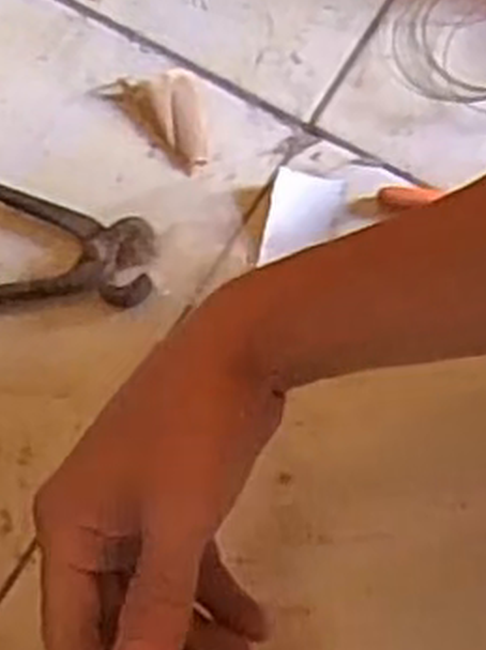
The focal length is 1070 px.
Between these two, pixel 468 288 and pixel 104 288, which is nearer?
pixel 468 288

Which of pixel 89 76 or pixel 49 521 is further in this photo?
pixel 89 76

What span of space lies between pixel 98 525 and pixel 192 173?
0.36 m

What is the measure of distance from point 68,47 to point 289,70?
0.16 m

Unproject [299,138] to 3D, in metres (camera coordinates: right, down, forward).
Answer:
(0.038, -0.125, 0.715)

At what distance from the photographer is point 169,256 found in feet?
2.27

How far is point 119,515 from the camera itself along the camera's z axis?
398 mm

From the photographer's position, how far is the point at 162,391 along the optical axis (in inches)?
15.87

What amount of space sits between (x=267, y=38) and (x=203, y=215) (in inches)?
5.27

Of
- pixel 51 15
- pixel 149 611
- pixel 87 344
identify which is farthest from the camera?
pixel 51 15

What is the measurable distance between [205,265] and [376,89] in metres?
0.16

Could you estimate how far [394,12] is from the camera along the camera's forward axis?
2.364ft

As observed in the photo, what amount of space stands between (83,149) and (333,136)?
167 mm

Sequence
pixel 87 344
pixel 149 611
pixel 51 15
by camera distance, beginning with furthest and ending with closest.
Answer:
1. pixel 51 15
2. pixel 87 344
3. pixel 149 611

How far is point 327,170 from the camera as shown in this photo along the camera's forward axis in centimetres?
70.0

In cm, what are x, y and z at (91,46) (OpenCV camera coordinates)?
(-10.4, -19.4, 75.3)

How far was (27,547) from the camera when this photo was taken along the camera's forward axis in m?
0.66

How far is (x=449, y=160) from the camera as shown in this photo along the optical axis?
2.291ft

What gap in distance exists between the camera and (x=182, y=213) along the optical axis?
704 mm

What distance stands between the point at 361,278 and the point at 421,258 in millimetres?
24

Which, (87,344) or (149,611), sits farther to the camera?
(87,344)

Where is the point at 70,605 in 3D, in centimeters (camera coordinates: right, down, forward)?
(-6.0, 9.9, 39.3)

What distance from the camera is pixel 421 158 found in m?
0.70
